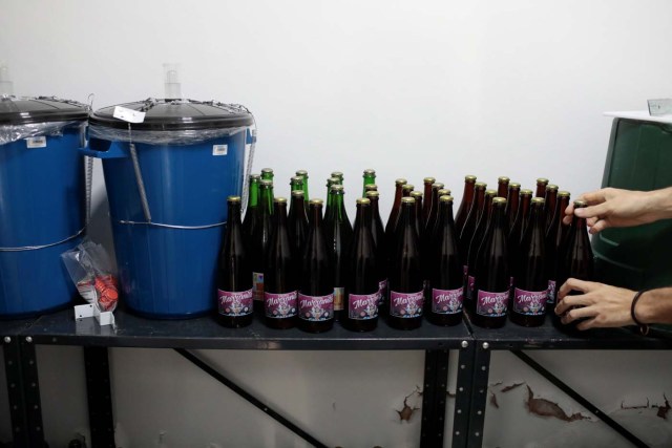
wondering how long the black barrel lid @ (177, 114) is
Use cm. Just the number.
33
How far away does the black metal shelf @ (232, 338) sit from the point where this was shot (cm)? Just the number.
188
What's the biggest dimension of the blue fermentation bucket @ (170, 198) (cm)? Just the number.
45
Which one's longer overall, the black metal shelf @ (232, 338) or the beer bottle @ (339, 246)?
black metal shelf
